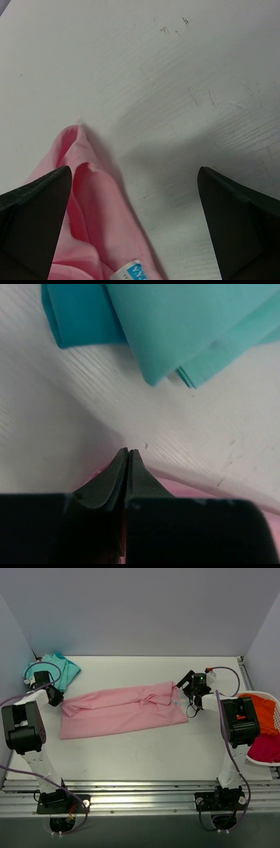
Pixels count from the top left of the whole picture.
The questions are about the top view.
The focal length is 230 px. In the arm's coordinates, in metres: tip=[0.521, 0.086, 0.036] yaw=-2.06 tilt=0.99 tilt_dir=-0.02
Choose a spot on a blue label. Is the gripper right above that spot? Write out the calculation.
Blue label: at (139, 271)
Spot straight below the gripper: (149, 163)
Gap right in the picture: about -0.004 m
Gap up in the picture: about -0.079 m
Picture right, in the arm's axes = (cos(yaw), sin(yaw)) = (cos(-2.06), sin(-2.06)) = (-0.470, -0.883)
Picture up, in the arm's axes = (-sin(yaw), cos(yaw)) = (0.883, -0.470)
Move = gap right * picture right + gap up * picture up = -0.004 * (-0.470, -0.883) + (-0.079) * (0.883, -0.470) = (-0.068, 0.041) m
Target = tip + move = (0.521, 0.086) + (-0.068, 0.041) = (0.453, 0.127) m
Length of the move = sqrt((-0.068)^2 + 0.041^2) = 0.079 m
Lined up (within 0.02 m)? 0.079 >= 0.02, so no
